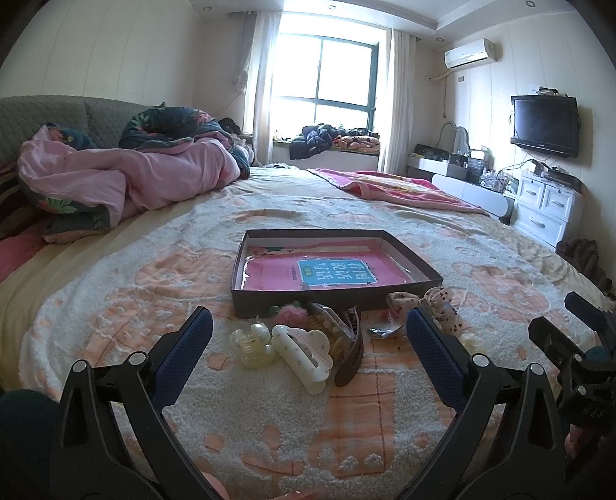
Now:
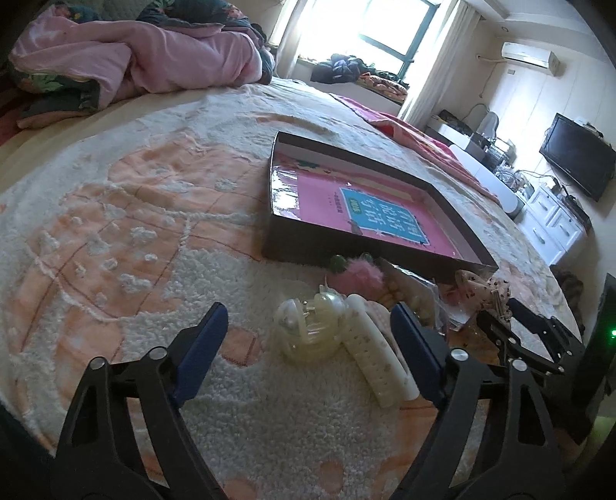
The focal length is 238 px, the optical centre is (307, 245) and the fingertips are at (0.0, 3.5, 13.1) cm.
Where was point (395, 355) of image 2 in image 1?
[307, 356]
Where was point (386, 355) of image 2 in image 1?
[297, 355]
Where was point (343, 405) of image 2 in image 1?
[277, 389]
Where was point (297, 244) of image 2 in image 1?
[255, 306]
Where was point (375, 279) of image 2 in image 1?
[297, 315]
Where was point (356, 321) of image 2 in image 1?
[279, 339]
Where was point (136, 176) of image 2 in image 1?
[153, 280]
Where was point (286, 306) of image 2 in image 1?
[234, 333]
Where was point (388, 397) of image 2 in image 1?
[311, 386]
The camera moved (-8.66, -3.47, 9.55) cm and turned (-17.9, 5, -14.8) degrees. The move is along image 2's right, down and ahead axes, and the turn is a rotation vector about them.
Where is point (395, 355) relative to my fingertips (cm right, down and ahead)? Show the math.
Match in image 1: (307, 356)
Lens distortion: too large to triangulate
Depth ≈ 12.5 cm
Right of the camera ≈ 5.3 cm
Down from the camera ≈ 6.7 cm
Offset = (right, down, depth) - fingertips = (5.3, 6.7, 12.5) - (0.0, 3.5, 13.1) = (5.3, 3.2, -0.6) cm
If I closed now, would that point be between the fingertips? no
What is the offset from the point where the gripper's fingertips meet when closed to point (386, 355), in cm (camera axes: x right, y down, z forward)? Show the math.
Match in image 1: (297, 355)
Lens distortion: too large to triangulate
Depth ≈ 11.8 cm
Right of the camera ≈ 4.4 cm
Down from the camera ≈ 6.2 cm
Offset = (right, down, depth) - fingertips = (4.4, 6.2, 11.8) - (0.0, 3.5, 13.1) = (4.4, 2.7, -1.3) cm
If I closed now, would that point be between the fingertips? no
